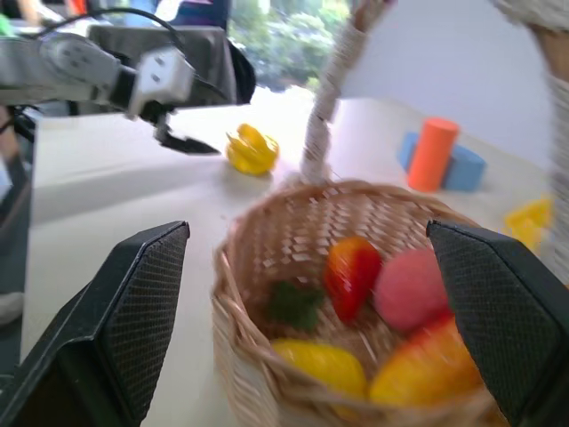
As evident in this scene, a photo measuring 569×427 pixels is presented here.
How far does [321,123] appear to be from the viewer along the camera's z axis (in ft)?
0.793

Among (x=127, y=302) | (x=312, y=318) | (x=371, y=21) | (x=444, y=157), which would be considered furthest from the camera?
(x=444, y=157)

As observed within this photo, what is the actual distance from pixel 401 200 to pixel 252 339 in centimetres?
18.3

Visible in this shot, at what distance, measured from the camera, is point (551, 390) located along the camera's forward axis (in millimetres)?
60

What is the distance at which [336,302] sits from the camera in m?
0.272

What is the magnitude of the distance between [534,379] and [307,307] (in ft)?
0.759

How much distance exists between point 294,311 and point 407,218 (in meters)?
0.120

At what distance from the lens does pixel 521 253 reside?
2.82 inches

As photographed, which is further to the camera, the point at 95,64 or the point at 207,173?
the point at 207,173

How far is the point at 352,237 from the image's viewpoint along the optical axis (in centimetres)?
29.3

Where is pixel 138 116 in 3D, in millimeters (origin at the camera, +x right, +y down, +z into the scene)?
(-169, -115, 416)

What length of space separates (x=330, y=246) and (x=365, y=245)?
0.035 m

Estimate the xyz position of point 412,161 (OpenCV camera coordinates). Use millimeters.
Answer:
(194, -75, 514)

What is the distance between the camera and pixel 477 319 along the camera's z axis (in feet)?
0.255

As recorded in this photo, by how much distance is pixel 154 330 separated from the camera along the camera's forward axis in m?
0.073

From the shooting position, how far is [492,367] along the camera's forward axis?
7.3 centimetres

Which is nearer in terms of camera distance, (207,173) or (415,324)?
(415,324)

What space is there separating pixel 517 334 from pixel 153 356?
0.234ft

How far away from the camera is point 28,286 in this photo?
30.6 cm

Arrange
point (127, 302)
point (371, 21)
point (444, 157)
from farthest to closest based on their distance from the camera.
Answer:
point (444, 157) → point (371, 21) → point (127, 302)

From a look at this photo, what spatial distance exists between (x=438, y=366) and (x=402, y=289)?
0.068 metres

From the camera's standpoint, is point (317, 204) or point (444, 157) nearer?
point (317, 204)

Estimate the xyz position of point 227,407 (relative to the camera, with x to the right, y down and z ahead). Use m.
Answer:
(-0.034, 0.125, 0.224)
